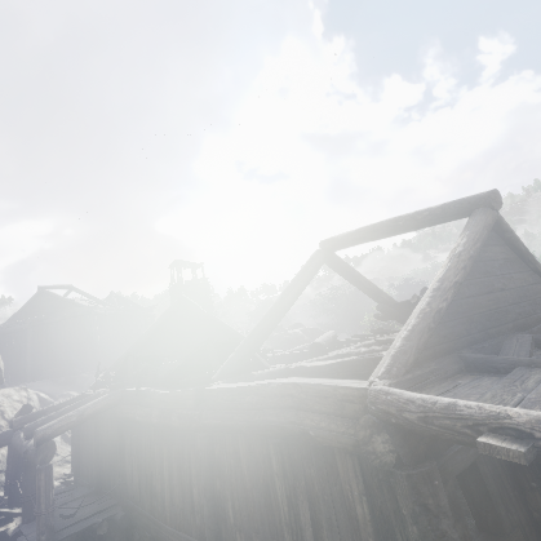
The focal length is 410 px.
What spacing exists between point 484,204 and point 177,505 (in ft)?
30.3

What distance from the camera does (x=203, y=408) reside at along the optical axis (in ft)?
29.3

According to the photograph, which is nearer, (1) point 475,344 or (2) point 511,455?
(2) point 511,455

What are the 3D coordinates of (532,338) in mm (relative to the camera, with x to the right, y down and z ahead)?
(4411, 1112, 7601)

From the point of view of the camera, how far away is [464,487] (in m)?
6.36

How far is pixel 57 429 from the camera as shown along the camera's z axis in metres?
11.1

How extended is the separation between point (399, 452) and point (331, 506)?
5.44 ft

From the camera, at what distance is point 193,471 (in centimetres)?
921

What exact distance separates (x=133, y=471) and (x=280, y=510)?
640 cm

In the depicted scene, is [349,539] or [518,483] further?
[518,483]

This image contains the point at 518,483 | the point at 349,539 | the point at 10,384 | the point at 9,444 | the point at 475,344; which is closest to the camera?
the point at 349,539

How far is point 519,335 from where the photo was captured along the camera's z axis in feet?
25.7

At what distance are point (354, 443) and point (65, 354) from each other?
36990 millimetres

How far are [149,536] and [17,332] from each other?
31371 mm

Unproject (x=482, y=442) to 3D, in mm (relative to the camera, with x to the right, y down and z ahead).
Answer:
(1976, 1596, 4308)

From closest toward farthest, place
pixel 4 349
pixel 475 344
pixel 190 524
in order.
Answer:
pixel 475 344 < pixel 190 524 < pixel 4 349

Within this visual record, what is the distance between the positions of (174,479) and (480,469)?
6580 mm

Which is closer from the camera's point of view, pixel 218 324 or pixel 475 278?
pixel 475 278

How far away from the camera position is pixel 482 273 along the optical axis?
27.1 feet

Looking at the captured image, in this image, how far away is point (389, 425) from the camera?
5.40 metres

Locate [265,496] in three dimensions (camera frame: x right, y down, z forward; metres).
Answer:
(-0.14, 3.72, 7.37)

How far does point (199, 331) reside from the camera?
19.9 metres

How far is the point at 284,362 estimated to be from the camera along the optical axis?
16.6 metres
